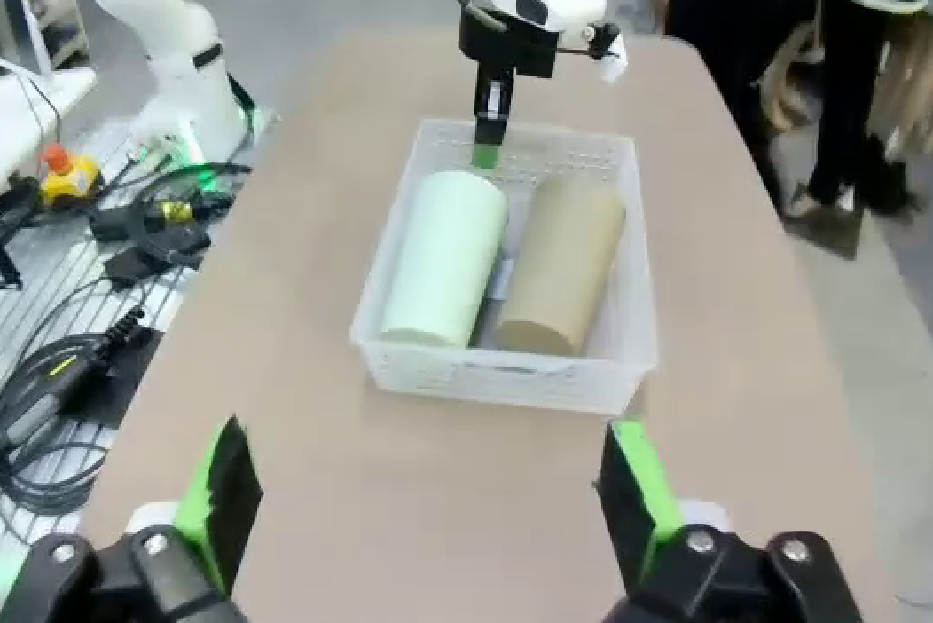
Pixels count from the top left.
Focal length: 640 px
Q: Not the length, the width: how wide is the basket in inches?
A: 8.3 inches
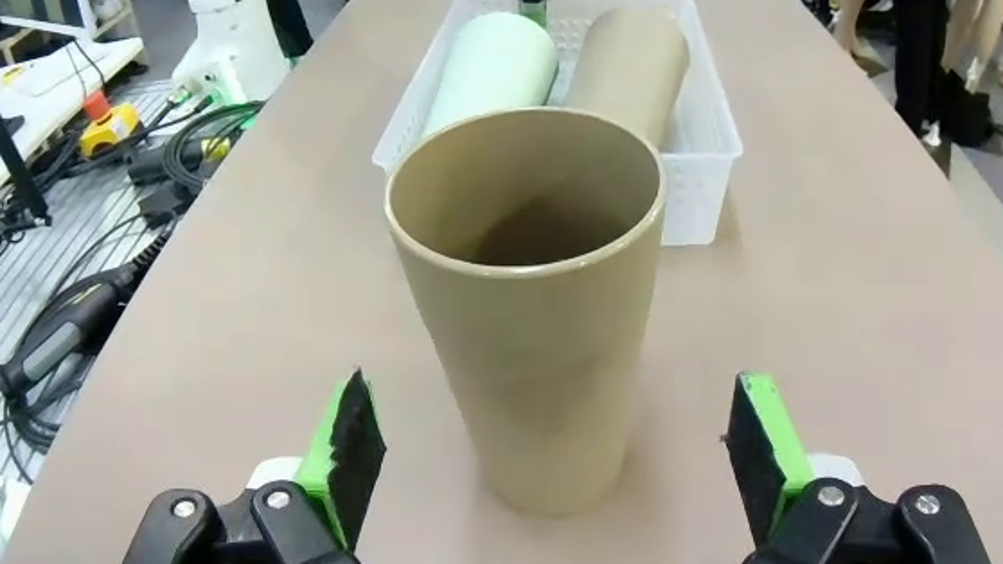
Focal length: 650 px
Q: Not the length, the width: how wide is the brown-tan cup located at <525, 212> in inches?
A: 2.7 inches
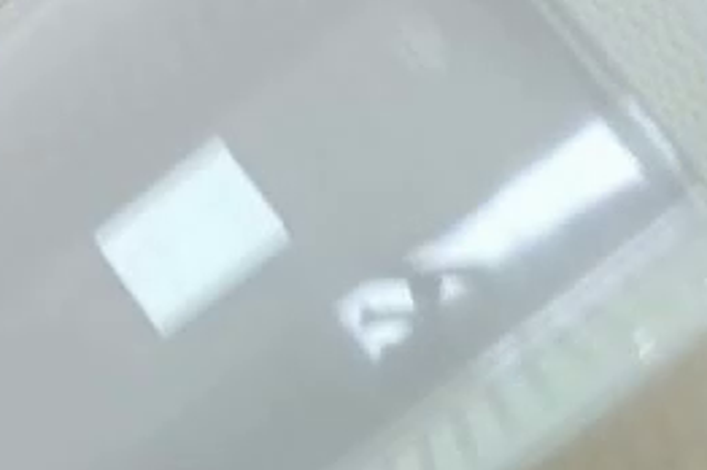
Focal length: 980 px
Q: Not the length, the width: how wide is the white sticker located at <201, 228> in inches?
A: 2.0 inches
